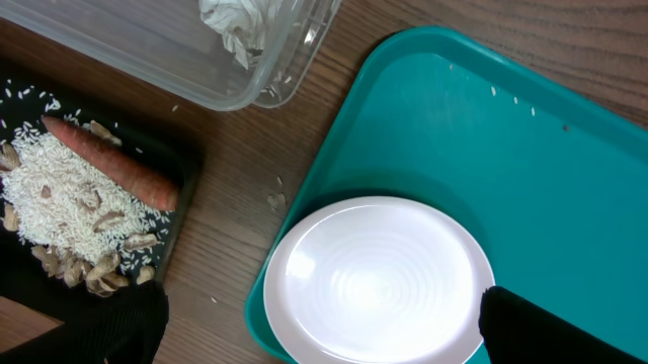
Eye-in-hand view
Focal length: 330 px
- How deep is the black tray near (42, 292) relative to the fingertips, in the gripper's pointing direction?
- about 16 cm
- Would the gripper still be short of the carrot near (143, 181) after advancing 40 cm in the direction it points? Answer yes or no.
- no
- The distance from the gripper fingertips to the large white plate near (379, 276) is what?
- about 20 cm
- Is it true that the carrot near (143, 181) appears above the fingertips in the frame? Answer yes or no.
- yes
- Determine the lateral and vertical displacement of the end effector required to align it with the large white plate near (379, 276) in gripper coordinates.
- right 5 cm, down 13 cm
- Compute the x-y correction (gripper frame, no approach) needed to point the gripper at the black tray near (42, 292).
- left 27 cm, down 16 cm
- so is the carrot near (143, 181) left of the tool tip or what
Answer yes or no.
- yes
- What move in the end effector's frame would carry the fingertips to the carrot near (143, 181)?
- left 14 cm, down 4 cm, forward 15 cm
